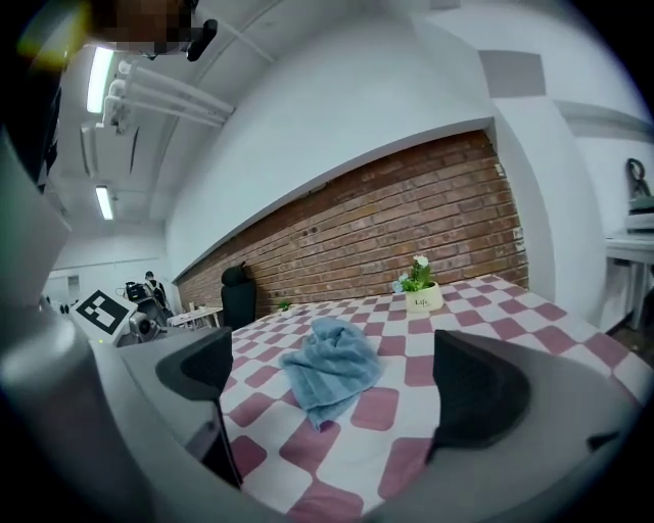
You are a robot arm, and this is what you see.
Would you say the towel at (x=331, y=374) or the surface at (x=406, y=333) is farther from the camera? I'd go with the surface at (x=406, y=333).
